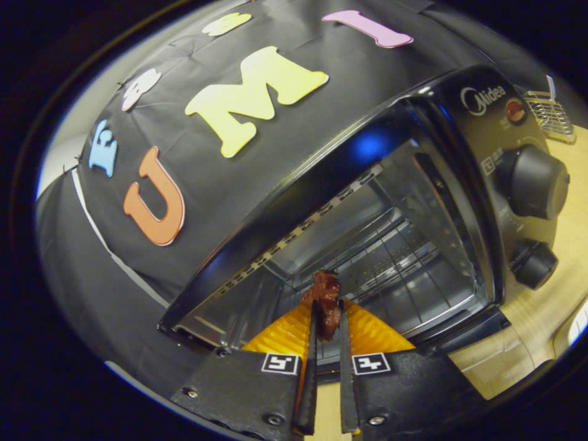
30 cm — is point <197, 249> closer than that to the camera? Yes or no?
no
20 cm — is point <211, 267> closer than that to the camera? Yes or no?
yes
3 cm — is point <343, 156> closer than that to the camera? Yes or no?
no
100 cm — is point <160, 186> closer than that to the camera? Yes or no?
yes
24 cm — is point <211, 213> closer than that to the camera? Yes or no?
no
30 cm — is point <182, 295> closer than that to the camera? Yes or no?
yes
How long would a straight line from point <211, 267> to point <182, 295> be, in centimeters? Number only.
5.6
